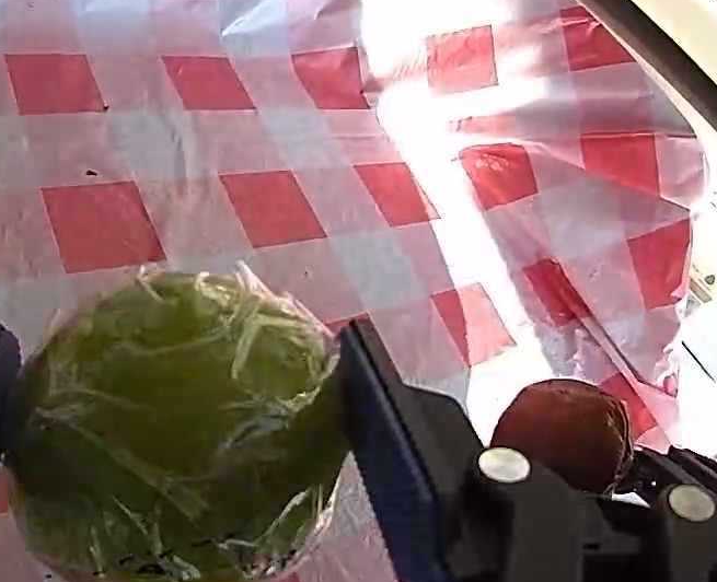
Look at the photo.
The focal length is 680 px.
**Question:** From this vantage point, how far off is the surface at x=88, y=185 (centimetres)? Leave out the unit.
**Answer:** 34.4

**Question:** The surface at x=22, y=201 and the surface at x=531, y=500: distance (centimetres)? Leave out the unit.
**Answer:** 31.5

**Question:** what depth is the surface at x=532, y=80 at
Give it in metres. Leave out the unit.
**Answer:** 0.476

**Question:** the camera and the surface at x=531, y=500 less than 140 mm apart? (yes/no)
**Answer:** Yes.

